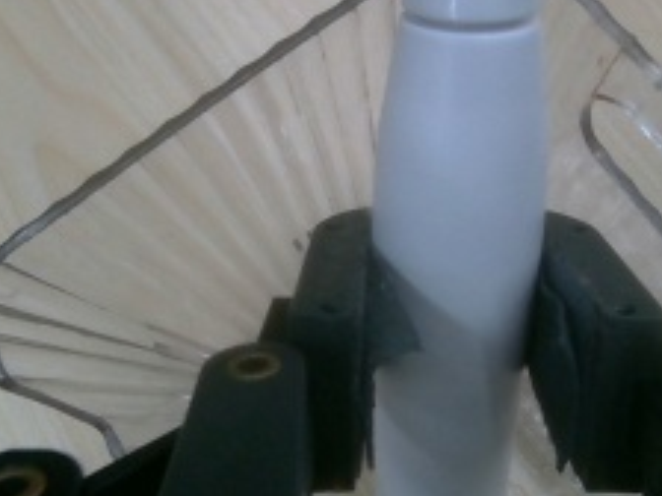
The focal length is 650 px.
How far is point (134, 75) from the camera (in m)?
0.213
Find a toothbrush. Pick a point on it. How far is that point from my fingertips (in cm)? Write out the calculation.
Where the fingertips would meet: pixel (439, 255), depth ≈ 11.2 cm
Toothbrush: pixel (462, 137), depth ≈ 7.8 cm
Forward = object depth − fingertip depth = 7.8 − 11.2 = -3.4 cm
Right of the fingertips ≈ 0.0 cm
Down from the fingertips ≈ -1.6 cm
Total distance = √(forward² + right² + down²) = √((-3.4)² + 0.0² + (-1.6)²) = 3.8 cm
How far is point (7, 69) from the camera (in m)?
0.213
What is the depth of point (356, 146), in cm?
20.7
